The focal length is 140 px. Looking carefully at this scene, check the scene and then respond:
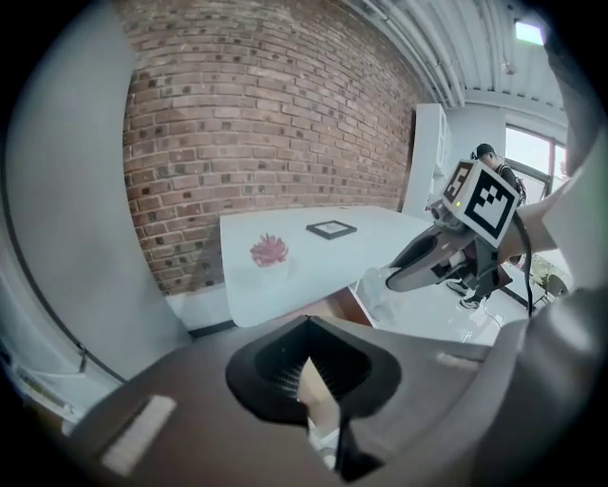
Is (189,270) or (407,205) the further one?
(407,205)

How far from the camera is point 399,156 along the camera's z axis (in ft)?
3.627

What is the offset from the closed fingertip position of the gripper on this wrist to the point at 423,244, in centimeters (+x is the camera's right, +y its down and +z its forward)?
(17.9, -5.4, 7.8)

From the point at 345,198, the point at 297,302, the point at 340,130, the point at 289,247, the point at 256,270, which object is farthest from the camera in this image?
the point at 345,198

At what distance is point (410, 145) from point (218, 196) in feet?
6.067

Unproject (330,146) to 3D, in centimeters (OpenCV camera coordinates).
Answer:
(15.2, -58.0, 74.0)

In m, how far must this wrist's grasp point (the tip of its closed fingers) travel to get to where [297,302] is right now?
0.113

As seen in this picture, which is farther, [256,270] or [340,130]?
[340,130]

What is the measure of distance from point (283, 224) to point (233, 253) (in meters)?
0.245

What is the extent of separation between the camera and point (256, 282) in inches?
9.57

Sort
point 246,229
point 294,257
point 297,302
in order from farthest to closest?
point 246,229 → point 294,257 → point 297,302

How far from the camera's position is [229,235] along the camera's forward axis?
421 mm

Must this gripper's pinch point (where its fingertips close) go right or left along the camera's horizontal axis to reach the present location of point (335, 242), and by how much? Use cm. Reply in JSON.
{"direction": "right", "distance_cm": 8.5}

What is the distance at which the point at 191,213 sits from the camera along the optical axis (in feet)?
1.748

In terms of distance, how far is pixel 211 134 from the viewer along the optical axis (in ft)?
1.449

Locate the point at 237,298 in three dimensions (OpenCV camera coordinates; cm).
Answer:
(-10.7, 8.5, 20.8)

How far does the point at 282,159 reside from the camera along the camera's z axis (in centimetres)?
64.7

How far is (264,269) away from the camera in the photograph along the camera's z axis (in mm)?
210

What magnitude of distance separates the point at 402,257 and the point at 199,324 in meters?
1.054

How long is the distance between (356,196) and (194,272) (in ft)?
3.816

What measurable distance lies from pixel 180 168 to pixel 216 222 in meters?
0.283

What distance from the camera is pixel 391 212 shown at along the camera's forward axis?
966 mm

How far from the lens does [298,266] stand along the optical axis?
11.69 inches

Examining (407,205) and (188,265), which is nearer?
(188,265)

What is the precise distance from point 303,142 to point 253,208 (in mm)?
440

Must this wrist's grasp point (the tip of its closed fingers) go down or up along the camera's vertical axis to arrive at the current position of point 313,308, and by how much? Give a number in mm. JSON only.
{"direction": "down", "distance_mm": 160}

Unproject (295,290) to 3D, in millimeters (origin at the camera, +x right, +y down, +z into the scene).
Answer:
(-14, 77, 235)
